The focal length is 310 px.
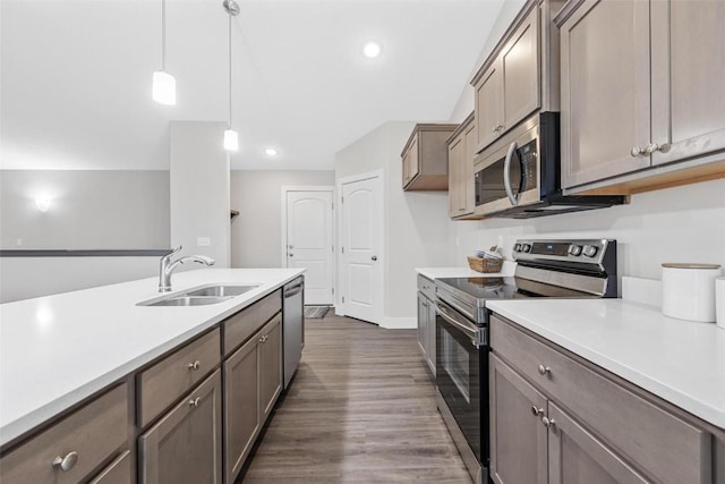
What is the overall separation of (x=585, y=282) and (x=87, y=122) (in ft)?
18.7

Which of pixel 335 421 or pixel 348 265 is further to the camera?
pixel 348 265

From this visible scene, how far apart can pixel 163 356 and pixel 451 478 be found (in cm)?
149

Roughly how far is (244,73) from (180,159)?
1.44 metres

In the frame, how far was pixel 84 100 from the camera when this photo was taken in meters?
3.78

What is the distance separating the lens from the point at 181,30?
9.57 feet

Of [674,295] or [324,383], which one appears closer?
[674,295]

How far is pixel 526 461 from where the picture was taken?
1068 millimetres

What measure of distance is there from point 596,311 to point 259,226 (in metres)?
5.28

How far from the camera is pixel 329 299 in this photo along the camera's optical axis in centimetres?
565

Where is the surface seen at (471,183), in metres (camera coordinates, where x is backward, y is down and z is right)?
(-2.43, -0.45, 0.84)

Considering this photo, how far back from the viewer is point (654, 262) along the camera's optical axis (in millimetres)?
1234

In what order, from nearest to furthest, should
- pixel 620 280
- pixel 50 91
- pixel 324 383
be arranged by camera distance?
pixel 620 280 < pixel 324 383 < pixel 50 91

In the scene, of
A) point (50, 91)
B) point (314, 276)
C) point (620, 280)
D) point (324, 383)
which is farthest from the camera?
point (314, 276)

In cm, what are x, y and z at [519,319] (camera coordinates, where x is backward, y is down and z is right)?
(-109, 27, 54)

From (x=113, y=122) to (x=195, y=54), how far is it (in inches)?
74.8

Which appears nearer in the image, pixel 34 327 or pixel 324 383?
pixel 34 327

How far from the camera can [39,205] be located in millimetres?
5527

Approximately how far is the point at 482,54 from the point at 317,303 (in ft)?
14.3

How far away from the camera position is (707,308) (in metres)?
0.96

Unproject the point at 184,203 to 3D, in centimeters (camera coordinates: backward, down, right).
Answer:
(-402, -49, -228)

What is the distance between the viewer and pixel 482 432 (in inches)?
54.1

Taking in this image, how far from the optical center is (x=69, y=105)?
3875 millimetres
